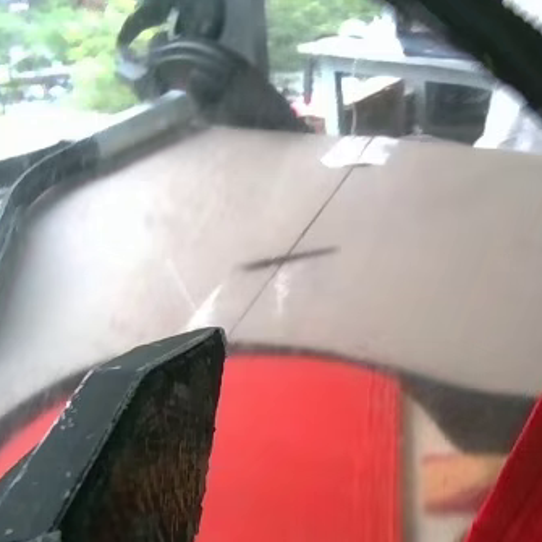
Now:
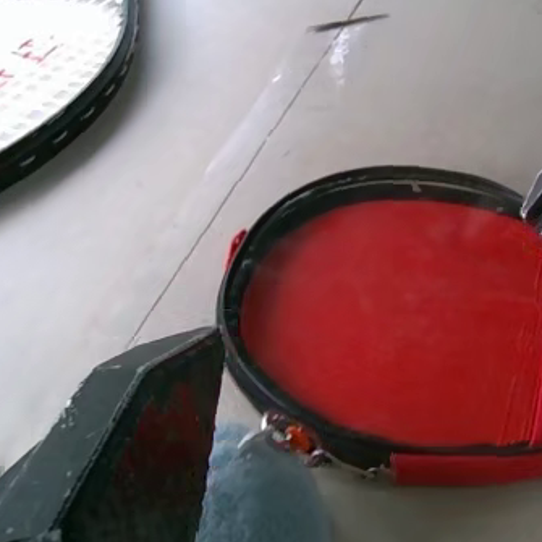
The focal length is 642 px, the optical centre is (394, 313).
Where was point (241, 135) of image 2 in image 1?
hidden
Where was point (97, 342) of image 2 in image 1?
out of view
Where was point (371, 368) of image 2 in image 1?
out of view
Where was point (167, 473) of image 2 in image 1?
on the gripper
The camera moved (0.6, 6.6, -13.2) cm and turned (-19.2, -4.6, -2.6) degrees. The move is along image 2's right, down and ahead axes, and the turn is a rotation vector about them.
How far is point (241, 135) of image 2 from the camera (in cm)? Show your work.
Same point in image 1: hidden, so can't triangulate
Depth ≈ 37.2 cm
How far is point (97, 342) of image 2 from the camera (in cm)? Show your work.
Same point in image 1: out of view, so can't triangulate
Depth ≈ 26.9 cm
